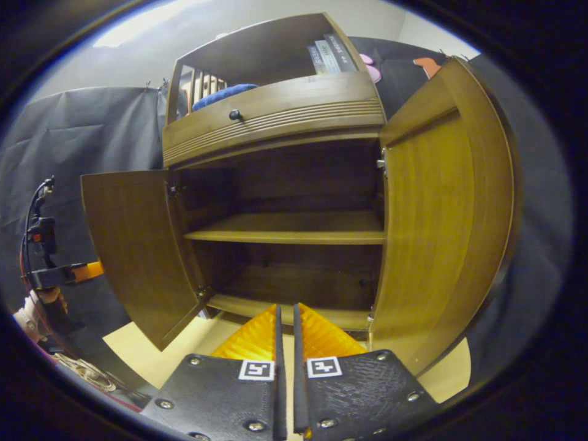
[request] Checking: how far is the pale board near (x=165, y=355) from my camera right now?
A. 347 millimeters
B. 168 millimeters
[reply] A. 347 millimeters
[request] Which is the more distant of the spot at pixel (x=256, y=177) and the blue cloth near (x=223, y=95)?
A. the spot at pixel (x=256, y=177)
B. the blue cloth near (x=223, y=95)
[reply] A. the spot at pixel (x=256, y=177)
[request] camera to the spot at pixel (x=446, y=204) longer than camera to the wooden shoe cabinet near (x=280, y=107)?
A. No
B. Yes
[reply] A. No
